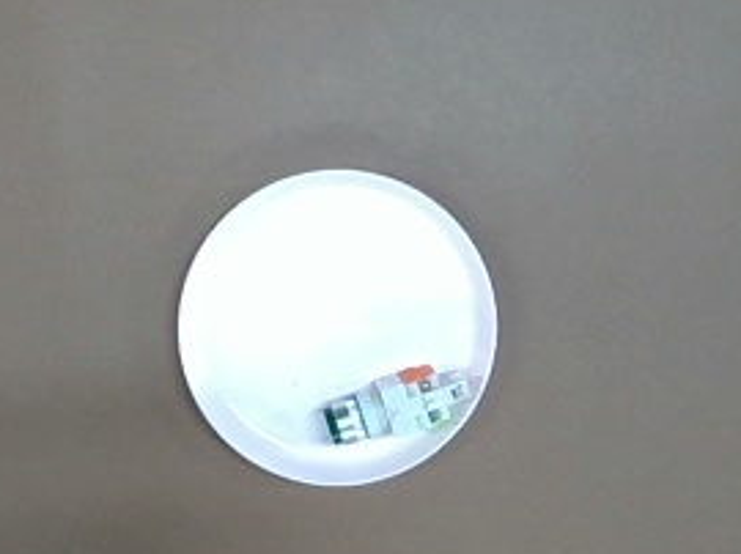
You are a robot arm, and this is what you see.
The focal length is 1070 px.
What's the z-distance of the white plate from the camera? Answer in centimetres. 62.4
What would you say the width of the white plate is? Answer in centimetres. 18.4
